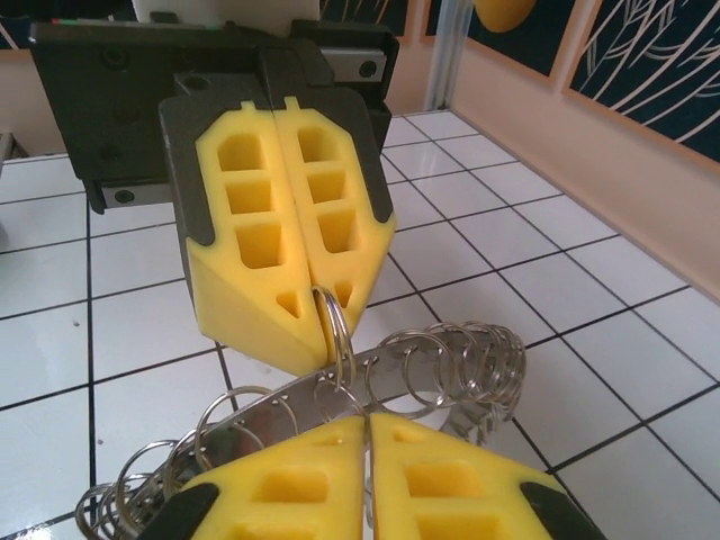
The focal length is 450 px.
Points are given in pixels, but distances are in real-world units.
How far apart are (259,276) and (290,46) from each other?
7.1 cm

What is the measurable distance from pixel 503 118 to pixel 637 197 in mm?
274

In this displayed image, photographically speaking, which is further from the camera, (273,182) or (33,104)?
(33,104)

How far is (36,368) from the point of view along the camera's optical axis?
35.5 cm

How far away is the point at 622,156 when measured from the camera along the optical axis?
576 millimetres

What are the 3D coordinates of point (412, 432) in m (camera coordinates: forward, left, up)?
(0.080, -0.010, -0.029)

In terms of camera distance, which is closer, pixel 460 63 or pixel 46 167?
pixel 46 167

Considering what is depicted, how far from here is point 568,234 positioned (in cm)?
55.3

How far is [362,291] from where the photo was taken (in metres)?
0.104

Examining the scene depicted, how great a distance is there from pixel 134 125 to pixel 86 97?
0.045 ft

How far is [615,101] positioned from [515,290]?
309mm

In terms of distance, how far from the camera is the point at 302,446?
0.247ft

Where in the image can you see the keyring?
[388, 366]

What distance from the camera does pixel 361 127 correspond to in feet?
0.386

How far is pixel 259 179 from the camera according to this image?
0.338ft

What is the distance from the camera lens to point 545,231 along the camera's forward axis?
0.553 m

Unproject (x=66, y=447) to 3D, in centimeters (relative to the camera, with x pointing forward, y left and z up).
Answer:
(31.0, 20.6, -12.2)

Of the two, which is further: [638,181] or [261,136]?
[638,181]
